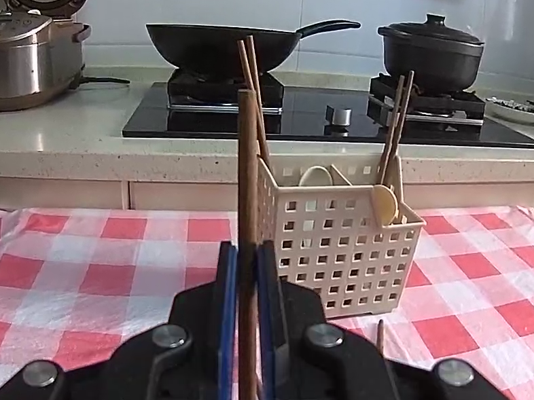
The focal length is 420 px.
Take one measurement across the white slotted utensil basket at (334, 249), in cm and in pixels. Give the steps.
Physical size ~ 16.1 cm
Edges: (340, 156), (341, 317)
Apparent size = sqrt((341 - 340)**2 + (317 - 156)**2) = 161 px
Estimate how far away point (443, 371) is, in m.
0.061
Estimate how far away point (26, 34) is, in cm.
68.0
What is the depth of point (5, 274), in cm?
41.0
